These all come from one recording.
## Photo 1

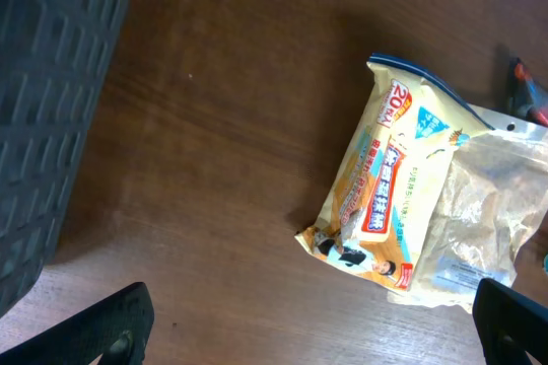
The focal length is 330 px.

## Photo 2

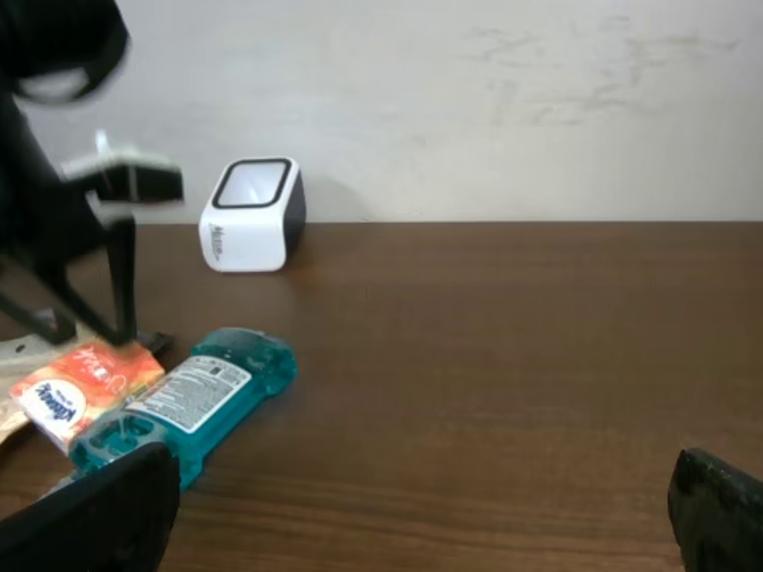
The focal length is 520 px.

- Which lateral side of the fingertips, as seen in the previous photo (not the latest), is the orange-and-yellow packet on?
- right
